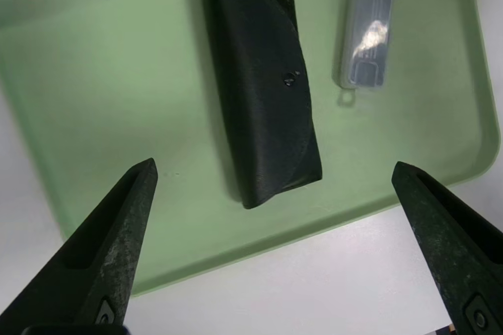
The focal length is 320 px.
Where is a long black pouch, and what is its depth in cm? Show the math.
Location: (256, 48)
Endpoints: (221, 105), (309, 90)
Size in pixels = sqrt((309 - 221)^2 + (105 - 90)^2) = 89 px
Real size ≈ 6.7 cm
Distance from the camera = focal length * real size / size in pixels = 320 * 6.7 / 89 = 24.1 cm
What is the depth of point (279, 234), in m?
0.281
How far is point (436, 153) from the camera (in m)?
0.293
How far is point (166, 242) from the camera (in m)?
0.269
